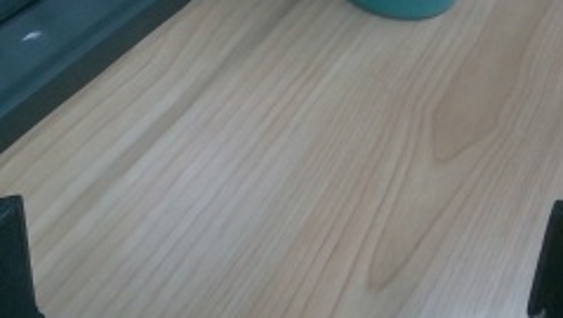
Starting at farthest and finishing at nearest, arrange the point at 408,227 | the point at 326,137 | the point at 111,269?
the point at 326,137 > the point at 408,227 > the point at 111,269

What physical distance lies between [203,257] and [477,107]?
125 mm

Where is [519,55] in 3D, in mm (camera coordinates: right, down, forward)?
(102, -44, 234)

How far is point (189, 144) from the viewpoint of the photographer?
0.184 meters

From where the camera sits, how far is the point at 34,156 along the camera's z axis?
0.174m

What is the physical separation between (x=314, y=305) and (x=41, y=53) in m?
0.131

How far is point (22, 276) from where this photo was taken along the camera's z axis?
0.256 ft

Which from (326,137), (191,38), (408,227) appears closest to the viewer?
(408,227)

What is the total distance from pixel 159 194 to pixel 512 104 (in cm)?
14.3

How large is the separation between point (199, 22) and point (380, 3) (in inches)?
3.18

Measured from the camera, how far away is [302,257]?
160 millimetres

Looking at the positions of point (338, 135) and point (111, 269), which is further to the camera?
point (338, 135)

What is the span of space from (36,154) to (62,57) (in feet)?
0.123

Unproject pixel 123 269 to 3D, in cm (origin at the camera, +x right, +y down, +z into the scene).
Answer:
(-4.8, 3.4, 15.1)

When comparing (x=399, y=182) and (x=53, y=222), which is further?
(x=399, y=182)

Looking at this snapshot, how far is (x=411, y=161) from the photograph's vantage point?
19.0cm

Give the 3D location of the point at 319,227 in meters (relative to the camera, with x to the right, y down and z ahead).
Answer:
(0.012, 0.022, 0.168)

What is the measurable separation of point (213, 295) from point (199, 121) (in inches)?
2.78

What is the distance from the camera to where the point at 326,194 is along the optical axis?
177 mm

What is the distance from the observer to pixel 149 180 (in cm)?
17.3

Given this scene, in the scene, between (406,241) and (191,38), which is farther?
(191,38)

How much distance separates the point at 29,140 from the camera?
178 mm

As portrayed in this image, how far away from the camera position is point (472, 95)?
215 millimetres
